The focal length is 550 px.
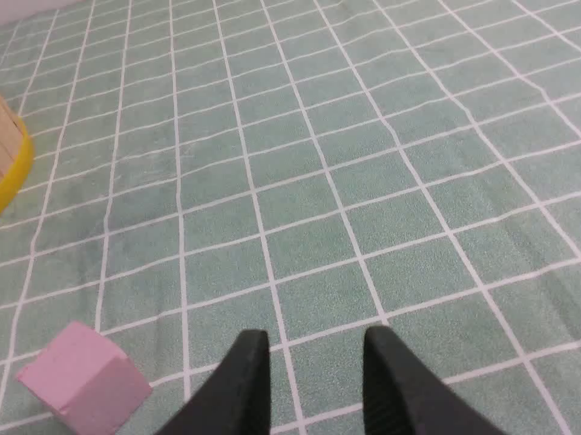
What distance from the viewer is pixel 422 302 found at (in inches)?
10.43

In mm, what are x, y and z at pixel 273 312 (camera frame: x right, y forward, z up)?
(-9, 281, -49)

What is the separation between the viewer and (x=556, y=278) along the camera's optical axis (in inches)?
10.18

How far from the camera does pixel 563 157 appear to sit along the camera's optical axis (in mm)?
316

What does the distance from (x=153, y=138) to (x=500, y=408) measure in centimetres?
32.3

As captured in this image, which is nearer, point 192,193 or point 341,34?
point 192,193

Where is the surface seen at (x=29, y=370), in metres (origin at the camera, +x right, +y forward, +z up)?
(-0.115, 0.241, -0.067)

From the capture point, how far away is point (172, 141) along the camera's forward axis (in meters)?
0.430

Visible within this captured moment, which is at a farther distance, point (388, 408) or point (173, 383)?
point (173, 383)

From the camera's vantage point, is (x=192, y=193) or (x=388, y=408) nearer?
(x=388, y=408)

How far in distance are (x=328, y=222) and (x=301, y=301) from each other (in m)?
0.058

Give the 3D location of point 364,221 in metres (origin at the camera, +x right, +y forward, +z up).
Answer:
(0.042, 0.315, -0.002)

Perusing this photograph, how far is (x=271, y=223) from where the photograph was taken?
1.088 ft

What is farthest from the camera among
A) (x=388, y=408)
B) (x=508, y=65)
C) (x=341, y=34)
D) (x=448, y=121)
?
(x=341, y=34)

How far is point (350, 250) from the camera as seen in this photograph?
0.301m

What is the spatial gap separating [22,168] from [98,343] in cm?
24.8

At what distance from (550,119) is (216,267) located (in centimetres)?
22.5

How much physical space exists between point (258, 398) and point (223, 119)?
1.181 feet

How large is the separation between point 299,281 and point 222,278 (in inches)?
1.78

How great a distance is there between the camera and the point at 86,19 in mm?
681

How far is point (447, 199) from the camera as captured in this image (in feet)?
1.027

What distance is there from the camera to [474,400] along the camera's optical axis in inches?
8.84

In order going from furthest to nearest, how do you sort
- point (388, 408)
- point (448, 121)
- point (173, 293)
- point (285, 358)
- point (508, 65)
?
point (508, 65), point (448, 121), point (173, 293), point (285, 358), point (388, 408)
